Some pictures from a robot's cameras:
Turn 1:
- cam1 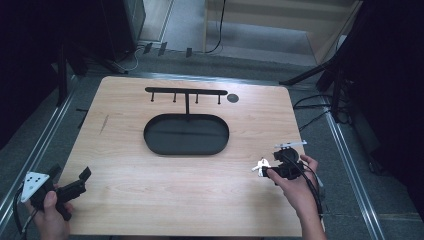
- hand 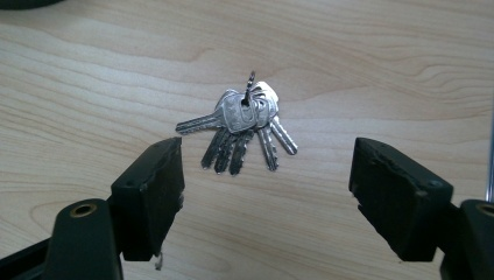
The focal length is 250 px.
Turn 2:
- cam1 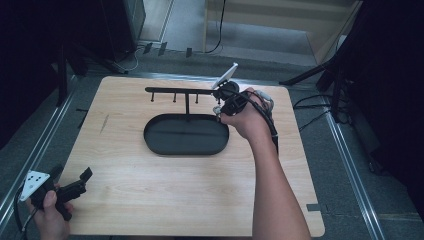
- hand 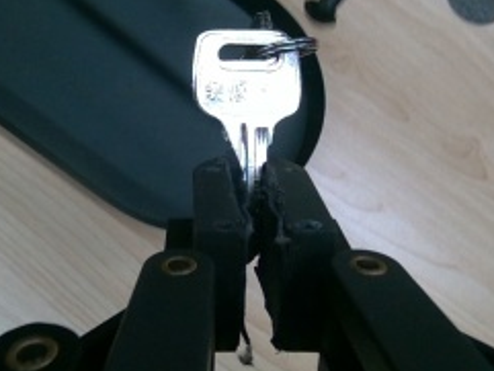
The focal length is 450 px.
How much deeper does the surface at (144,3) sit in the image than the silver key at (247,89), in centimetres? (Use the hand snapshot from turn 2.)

16.7

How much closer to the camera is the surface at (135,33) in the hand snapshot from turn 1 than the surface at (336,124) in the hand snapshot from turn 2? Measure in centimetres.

12.8

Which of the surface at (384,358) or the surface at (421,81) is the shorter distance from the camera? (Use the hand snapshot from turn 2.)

surface at (384,358)

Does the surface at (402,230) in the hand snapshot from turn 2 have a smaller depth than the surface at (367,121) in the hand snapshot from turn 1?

no

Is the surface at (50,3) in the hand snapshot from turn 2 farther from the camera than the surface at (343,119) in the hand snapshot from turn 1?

yes

